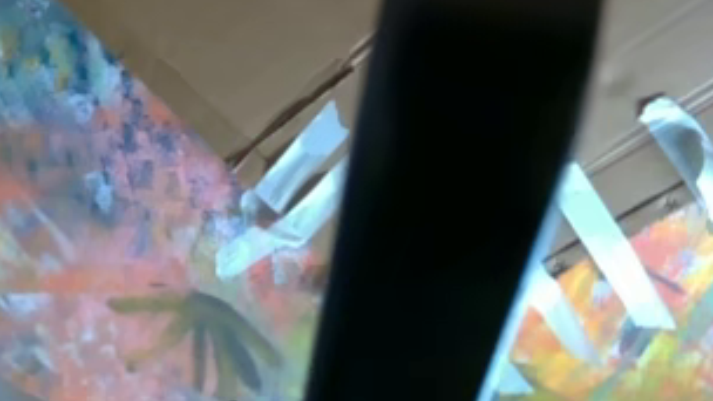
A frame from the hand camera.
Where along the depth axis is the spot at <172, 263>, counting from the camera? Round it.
The camera is 115 centimetres from the spot at <172, 263>.

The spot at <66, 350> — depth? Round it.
Estimated at 125 centimetres.

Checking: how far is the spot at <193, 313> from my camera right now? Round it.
Around 121 centimetres.

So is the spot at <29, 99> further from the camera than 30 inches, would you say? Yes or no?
yes

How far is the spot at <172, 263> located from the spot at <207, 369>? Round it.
23 centimetres or so.

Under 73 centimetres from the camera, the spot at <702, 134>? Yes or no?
no

